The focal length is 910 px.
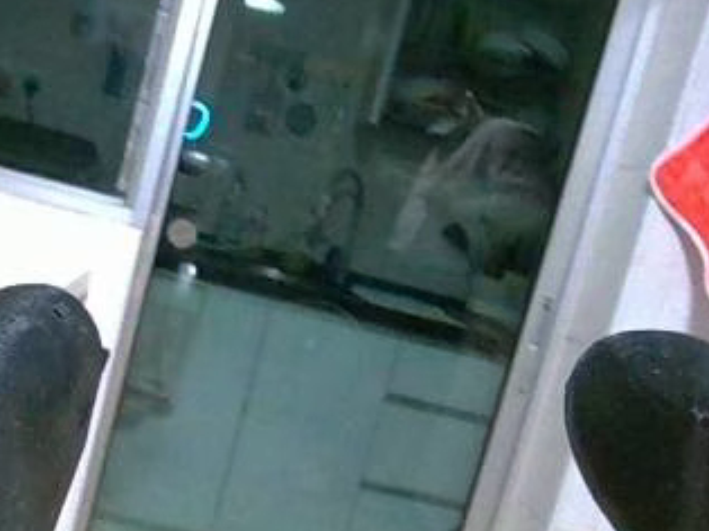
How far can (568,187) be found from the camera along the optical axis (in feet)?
4.16

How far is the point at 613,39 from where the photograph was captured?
49.41 inches

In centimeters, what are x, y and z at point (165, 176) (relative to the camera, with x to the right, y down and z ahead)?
(-23.0, -10.4, 108.9)

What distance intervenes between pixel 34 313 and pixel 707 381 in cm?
6.3

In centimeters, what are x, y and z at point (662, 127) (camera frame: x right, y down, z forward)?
(37.3, -16.9, 118.7)

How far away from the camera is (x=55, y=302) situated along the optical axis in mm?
94

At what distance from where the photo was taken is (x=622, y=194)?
122.3cm

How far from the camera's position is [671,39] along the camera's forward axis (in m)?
1.21

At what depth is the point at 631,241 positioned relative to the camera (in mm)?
1187

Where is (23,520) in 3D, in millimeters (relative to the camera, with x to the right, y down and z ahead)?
(-29, 23, 78)

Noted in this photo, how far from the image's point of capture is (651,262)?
1178mm

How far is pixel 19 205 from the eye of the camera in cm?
105.9

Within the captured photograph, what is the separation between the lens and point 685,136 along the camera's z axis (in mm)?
1166

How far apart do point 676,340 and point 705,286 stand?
115.2 cm

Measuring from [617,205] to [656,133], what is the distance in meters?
0.10
